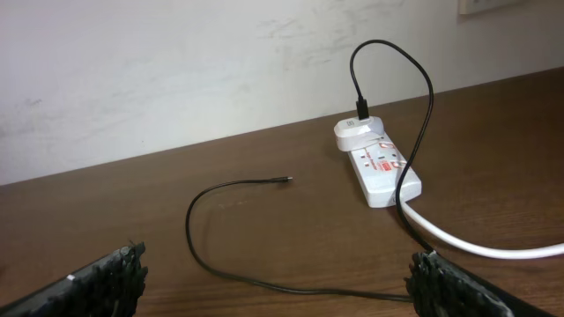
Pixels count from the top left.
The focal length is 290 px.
From the viewpoint of this photo, the spot at x=66, y=234 is 0.452 metres away.
Checking the spot at x=77, y=227 against the spot at x=506, y=289, the one with less depth is the spot at x=506, y=289.
Along the camera's viewing axis, the spot at x=367, y=246 is 0.298 metres out.
The spot at x=474, y=121 sits 0.456 metres from the camera.
